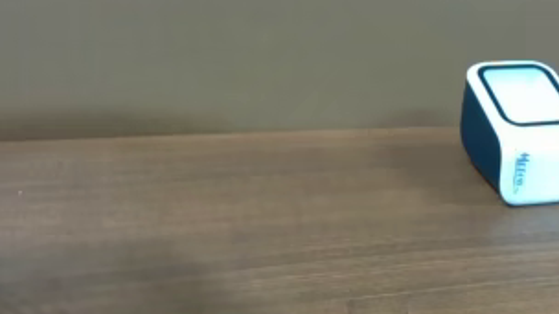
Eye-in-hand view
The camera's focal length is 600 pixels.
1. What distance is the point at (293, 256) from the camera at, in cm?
Roughly 42.8 centimeters from the viewpoint.
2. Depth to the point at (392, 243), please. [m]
The camera is 0.437 meters from the point at (392, 243).
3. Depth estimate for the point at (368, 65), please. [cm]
Maybe 60.9 centimeters.
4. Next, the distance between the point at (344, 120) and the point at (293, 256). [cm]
They're about 24.1 centimeters apart.
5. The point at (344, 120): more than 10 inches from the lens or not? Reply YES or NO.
YES
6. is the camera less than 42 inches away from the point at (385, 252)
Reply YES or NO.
YES
